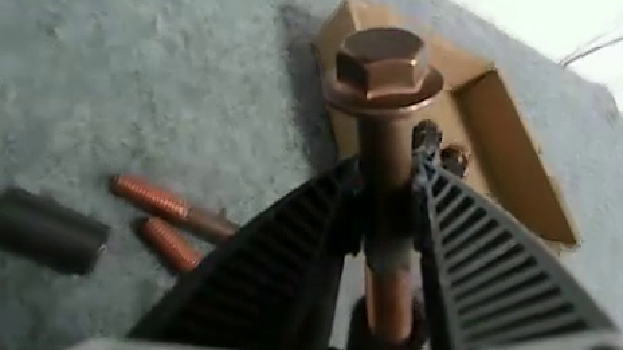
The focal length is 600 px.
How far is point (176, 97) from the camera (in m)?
0.279
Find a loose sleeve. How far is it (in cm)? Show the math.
Position in the image: (39, 228)
Edge pixels: (31, 259), (58, 202)
Size in the image = sqrt((58 - 31)^2 + (259 - 202)^2) = 63 px
True size: about 1.9 cm
Depth = focal length * true size / size in the image = 600 * 1.9 / 63 = 18.1 cm
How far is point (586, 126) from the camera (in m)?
0.657
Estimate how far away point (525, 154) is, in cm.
42.2
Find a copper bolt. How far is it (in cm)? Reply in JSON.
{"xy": [384, 74], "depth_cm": 10.6}
